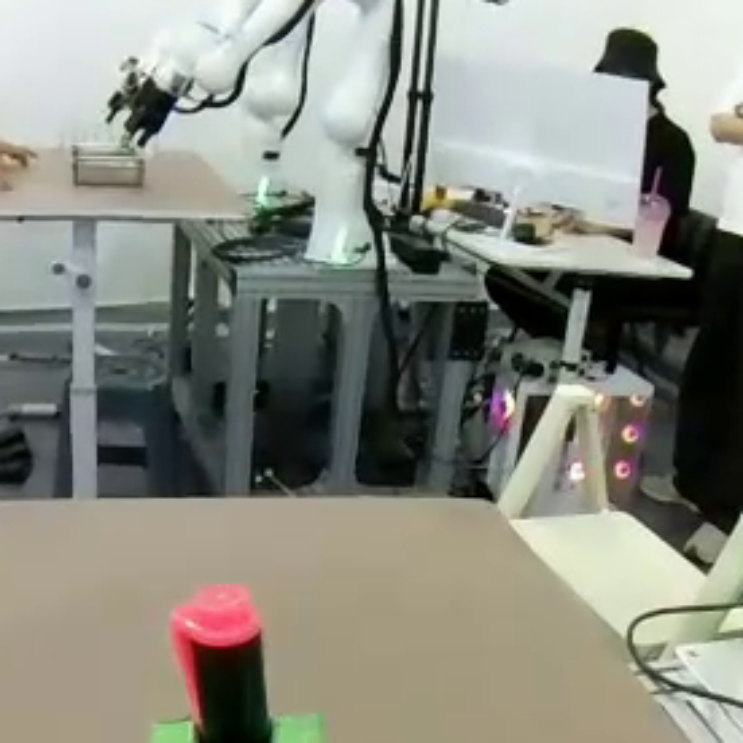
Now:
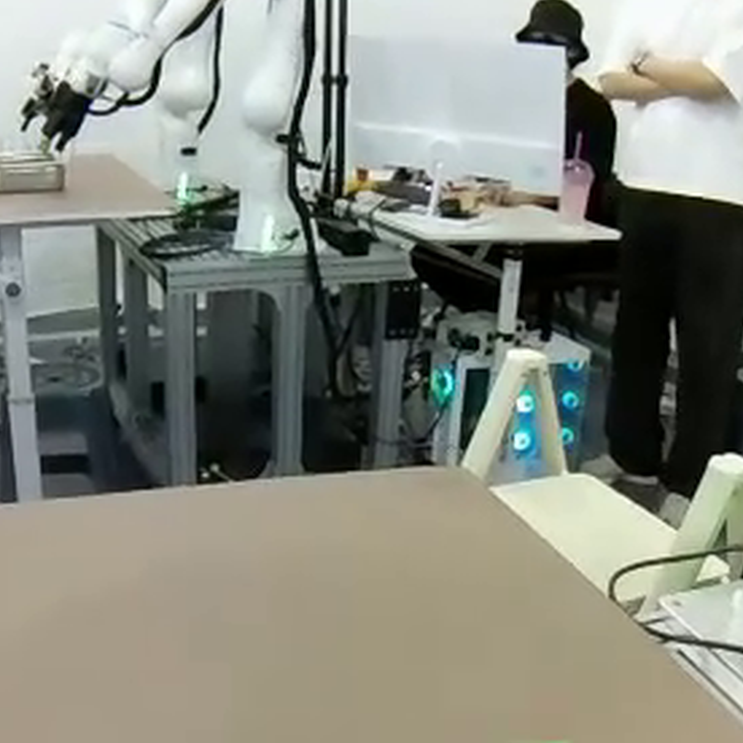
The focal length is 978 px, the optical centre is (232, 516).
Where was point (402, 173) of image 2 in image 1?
[480, 194]
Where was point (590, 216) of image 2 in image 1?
[664, 252]
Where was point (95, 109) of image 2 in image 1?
[180, 107]
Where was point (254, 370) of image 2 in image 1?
[317, 378]
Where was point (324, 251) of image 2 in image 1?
[394, 267]
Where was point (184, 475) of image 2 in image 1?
[237, 477]
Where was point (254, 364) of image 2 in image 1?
[318, 373]
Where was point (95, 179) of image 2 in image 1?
[176, 176]
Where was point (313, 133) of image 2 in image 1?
[395, 147]
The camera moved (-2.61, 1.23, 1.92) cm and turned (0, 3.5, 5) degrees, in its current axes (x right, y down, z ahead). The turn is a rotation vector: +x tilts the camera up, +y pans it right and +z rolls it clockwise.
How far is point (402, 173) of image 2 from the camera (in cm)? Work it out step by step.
Match in image 1: (480, 194)
Lens distortion: too large to triangulate
Depth by eye ≈ 257.9 cm
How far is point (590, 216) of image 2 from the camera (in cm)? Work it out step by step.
Match in image 1: (664, 252)
Lens distortion: too large to triangulate
Depth by eye ≈ 265.9 cm
